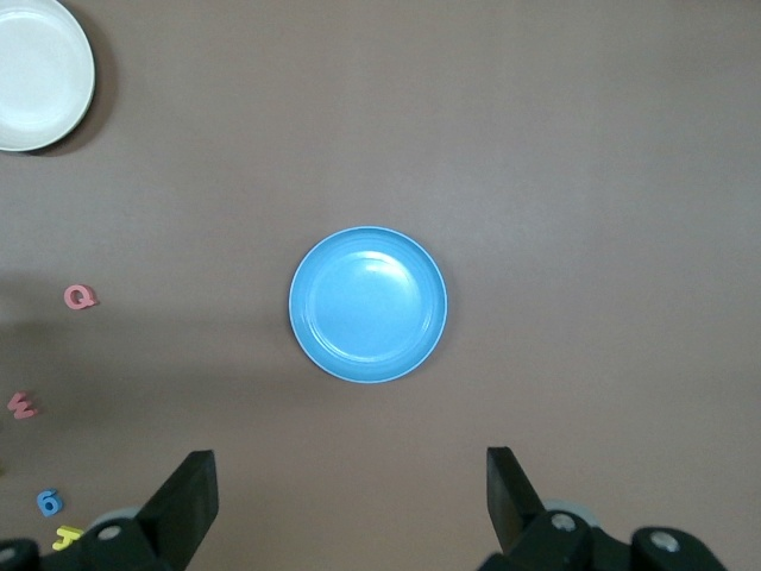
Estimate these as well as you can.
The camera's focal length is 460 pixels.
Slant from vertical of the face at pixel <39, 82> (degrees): 90
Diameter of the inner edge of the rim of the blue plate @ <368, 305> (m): 0.183
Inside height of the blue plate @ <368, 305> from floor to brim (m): 0.014
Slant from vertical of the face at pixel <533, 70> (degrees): 90
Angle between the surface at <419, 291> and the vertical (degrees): 79
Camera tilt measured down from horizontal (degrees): 87
